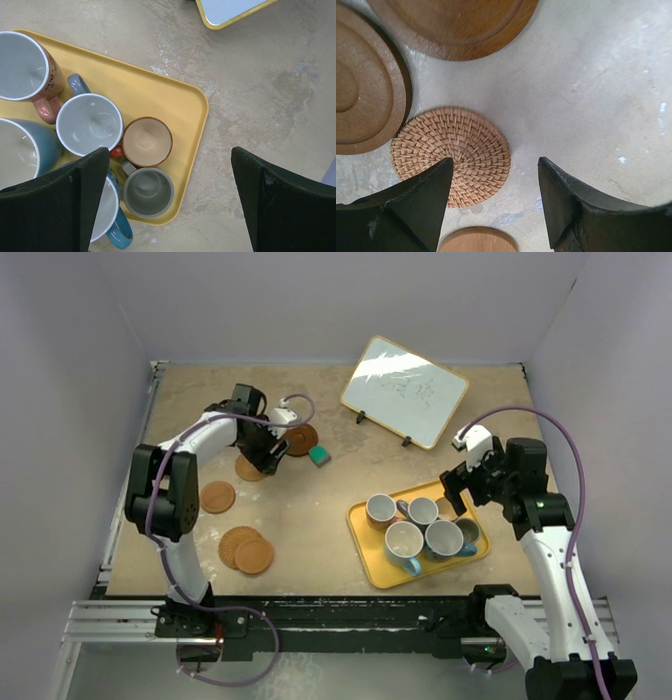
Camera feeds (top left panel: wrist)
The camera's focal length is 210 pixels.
**Question:** does the small grey cup at <148, 191> exceed 8 inches in distance from the camera
Yes or no?
**Answer:** Yes

**Question:** Depth-wise, which is further back, the yellow tray at <157, 97> or the pinkish cup at <23, 65>?
**Answer:** The yellow tray

**Question:** Of the small orange-tan cup at <147, 142> and the blue-handled cup at <120, 234>, which lies nearer to the camera?
**Answer:** The blue-handled cup

